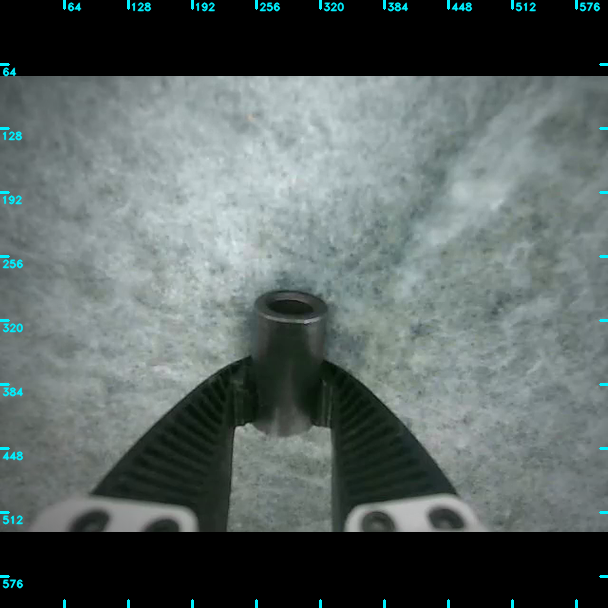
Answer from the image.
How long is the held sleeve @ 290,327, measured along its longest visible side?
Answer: Lengthwise, the held sleeve @ 290,327 comes in at around 0.038 m.
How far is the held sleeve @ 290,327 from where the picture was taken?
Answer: The held sleeve @ 290,327 lies at roughly 0.099 m from the camera.
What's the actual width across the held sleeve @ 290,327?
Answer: Side to side, the width of the held sleeve @ 290,327 is about 0.017 m.
